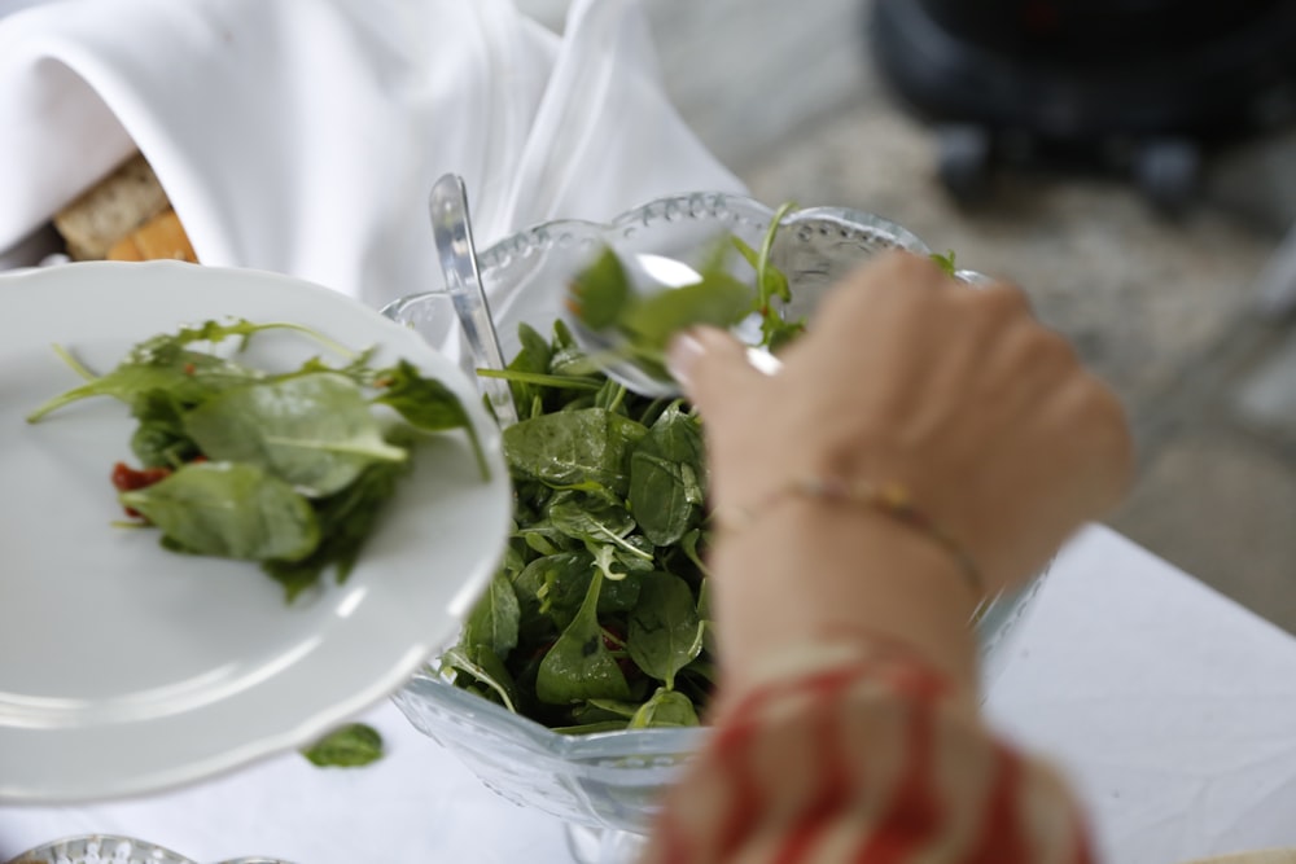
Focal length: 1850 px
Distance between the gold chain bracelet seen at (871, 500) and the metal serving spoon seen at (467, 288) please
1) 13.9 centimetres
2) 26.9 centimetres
2
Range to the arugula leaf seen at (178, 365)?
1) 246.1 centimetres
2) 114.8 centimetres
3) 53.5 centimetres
3
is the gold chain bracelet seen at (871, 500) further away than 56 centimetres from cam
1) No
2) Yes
1
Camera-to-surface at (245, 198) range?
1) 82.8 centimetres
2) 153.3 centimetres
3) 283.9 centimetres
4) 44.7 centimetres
1
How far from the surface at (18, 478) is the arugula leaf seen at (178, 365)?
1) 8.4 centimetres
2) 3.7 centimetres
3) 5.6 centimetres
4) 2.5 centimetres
3
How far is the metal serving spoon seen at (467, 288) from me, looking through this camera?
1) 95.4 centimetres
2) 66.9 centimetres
2
